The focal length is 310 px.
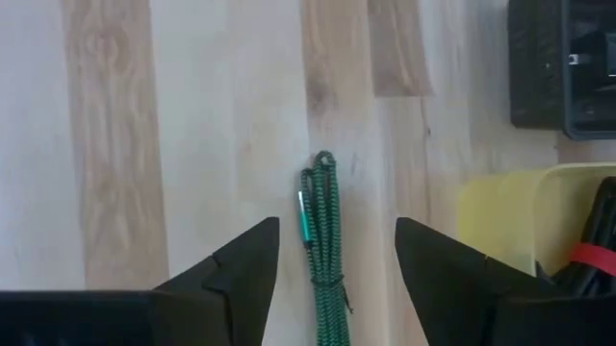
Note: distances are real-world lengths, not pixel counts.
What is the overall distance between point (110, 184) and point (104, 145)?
0.022 meters

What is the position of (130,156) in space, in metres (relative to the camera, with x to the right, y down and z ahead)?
(-0.103, -0.011, 0.181)

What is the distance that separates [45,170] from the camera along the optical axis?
174 mm

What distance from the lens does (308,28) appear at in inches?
7.67

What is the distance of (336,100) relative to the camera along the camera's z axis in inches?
7.76

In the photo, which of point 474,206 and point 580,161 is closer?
point 474,206

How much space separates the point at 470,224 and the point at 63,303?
0.667 feet

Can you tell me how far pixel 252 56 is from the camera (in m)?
0.190

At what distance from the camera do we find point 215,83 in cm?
18.7

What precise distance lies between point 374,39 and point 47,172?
8.26 inches

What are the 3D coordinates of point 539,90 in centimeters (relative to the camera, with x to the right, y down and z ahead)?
(13.1, -4.8, 17.5)

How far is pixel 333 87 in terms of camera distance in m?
0.197

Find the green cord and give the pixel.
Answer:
(323, 235)

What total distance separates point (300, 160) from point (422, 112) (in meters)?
0.086

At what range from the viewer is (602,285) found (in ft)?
0.639

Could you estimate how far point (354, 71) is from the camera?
19.9 cm

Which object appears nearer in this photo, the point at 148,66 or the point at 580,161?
the point at 148,66

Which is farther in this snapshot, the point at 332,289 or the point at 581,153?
the point at 581,153
